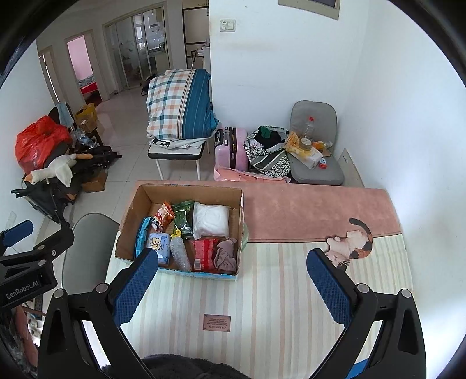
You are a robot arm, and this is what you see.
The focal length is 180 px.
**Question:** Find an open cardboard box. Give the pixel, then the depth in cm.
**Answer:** (x=128, y=224), 47.4 centimeters

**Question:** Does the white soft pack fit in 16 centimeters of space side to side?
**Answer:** yep

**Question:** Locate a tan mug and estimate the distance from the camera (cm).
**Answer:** I can't spot any tan mug.

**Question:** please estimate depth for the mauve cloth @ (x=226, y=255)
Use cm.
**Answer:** 46.0 centimeters

